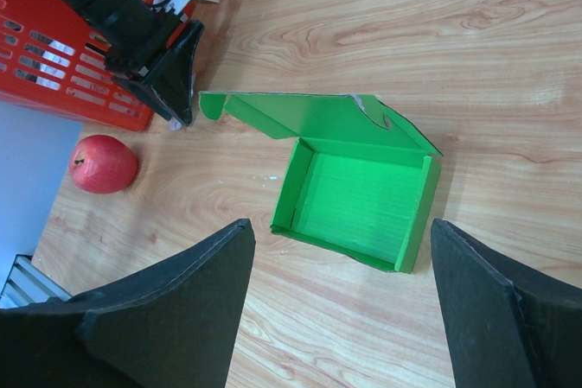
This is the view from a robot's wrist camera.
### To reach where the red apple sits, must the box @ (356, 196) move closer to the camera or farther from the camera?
farther

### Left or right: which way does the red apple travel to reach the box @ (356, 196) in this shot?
right

